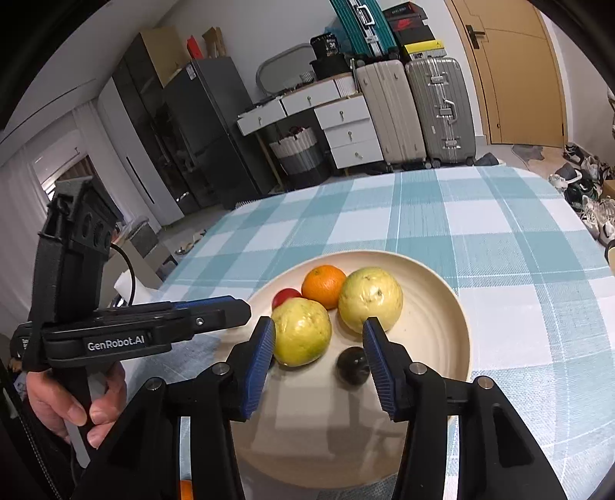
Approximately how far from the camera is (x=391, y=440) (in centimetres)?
11.0

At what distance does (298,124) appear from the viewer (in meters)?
1.77

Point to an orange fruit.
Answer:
(185, 490)

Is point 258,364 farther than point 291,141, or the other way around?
point 291,141

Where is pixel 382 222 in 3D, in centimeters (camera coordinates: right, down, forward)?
(8.1, -5.6, 29.0)

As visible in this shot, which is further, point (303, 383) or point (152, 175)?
point (152, 175)

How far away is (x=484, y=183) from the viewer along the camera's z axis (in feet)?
0.90

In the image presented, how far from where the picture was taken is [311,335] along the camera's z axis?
0.501 feet

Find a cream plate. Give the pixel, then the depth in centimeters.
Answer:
[442, 292], 15.5 centimeters

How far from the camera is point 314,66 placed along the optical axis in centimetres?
114.2

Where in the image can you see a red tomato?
(285, 296)

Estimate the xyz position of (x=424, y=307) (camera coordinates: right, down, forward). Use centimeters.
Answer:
(8.3, 3.2, 16.9)

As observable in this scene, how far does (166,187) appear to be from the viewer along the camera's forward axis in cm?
231.7

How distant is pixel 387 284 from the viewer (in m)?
0.15

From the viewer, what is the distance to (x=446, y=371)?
125mm

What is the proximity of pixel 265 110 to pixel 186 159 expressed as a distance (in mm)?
1166

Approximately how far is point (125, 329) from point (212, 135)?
2049mm

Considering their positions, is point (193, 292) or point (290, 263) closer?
point (290, 263)

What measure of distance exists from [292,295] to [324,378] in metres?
0.07

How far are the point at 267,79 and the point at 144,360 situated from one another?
217.0cm
